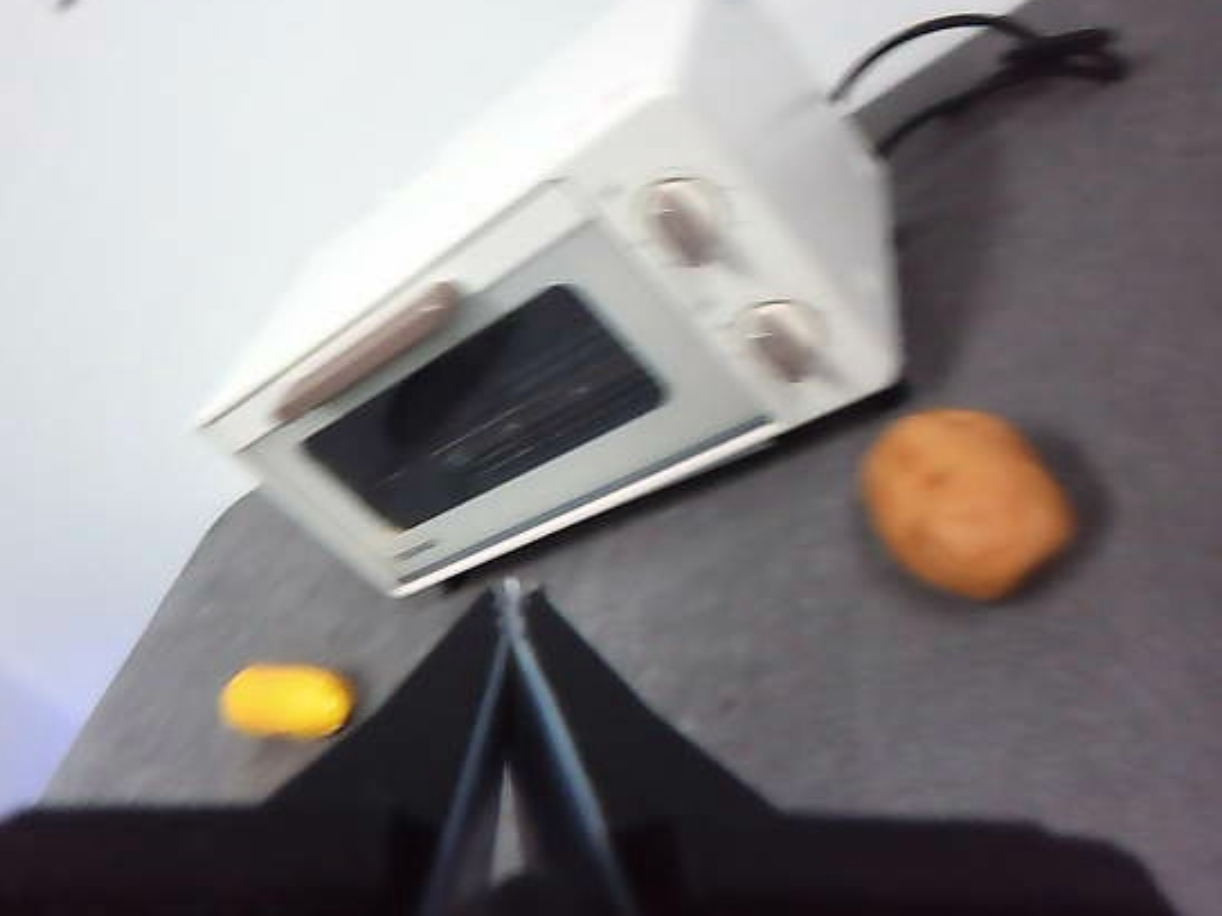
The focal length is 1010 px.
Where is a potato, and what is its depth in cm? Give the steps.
Pixel: (968, 503)
Endpoints: (900, 419), (1026, 583)
Size in the image = √((1026 − 900)² + (583 − 419)²) = 207 px
Physical size ≈ 7.9 cm
Depth = focal length × physical size ÷ size in the image = 1010 × 7.9 ÷ 207 = 38.5 cm
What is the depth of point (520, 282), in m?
0.48
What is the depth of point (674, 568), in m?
0.54
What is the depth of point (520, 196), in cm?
45.4
